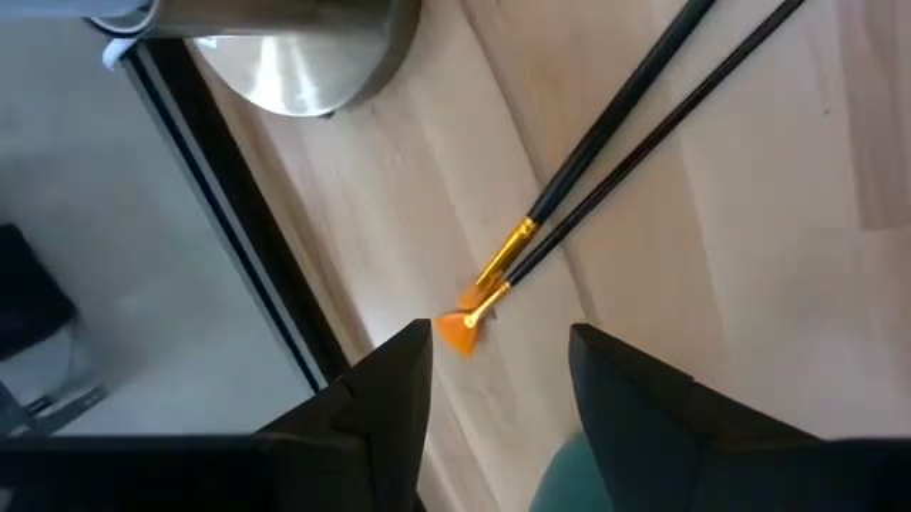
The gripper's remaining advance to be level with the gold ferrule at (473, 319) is 92 mm.
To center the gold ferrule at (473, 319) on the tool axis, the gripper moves 4 mm left and 42 mm down.
